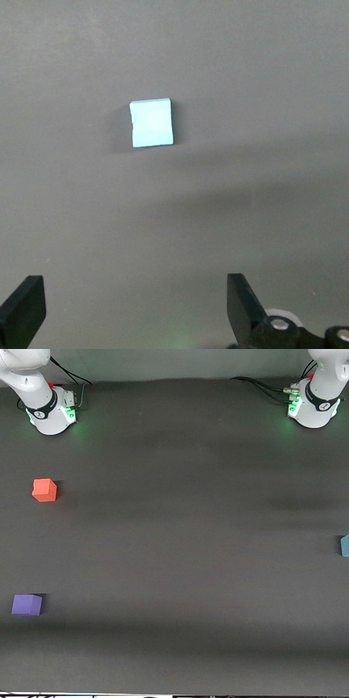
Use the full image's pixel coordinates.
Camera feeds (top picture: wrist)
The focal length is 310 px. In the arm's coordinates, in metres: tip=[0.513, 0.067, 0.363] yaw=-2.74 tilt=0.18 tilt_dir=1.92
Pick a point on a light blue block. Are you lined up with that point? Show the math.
Light blue block: pixel (152, 122)
Where the gripper would land: (152, 155)
Gap right in the picture ≈ 0.003 m
Gap up in the picture ≈ 0.058 m
Picture right, in the arm's axes = (cos(yaw), sin(yaw)) = (cos(-2.74), sin(-2.74)) = (-0.920, -0.391)
Picture up, in the arm's axes = (-sin(yaw), cos(yaw)) = (0.391, -0.920)
Move = gap right × picture right + gap up × picture up = 0.003 × (-0.920, -0.391) + 0.058 × (0.391, -0.920) = (0.020, -0.055) m
Goal = tip + move = (0.513, 0.067) + (0.020, -0.055) = (0.533, 0.012) m
Length of the move = √(0.020² + (-0.055)²) = 0.059 m
Lined up (within 0.02 m)? 0.059 ≥ 0.02, so no
